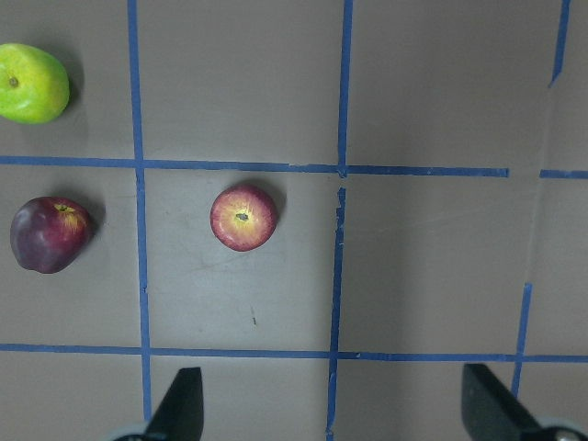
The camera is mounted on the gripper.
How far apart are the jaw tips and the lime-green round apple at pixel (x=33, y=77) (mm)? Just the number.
436
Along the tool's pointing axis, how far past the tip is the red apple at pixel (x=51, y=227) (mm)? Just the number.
291
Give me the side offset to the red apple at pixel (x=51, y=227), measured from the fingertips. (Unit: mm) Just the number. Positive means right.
-273
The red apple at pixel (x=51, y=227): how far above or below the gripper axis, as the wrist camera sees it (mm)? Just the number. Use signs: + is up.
19
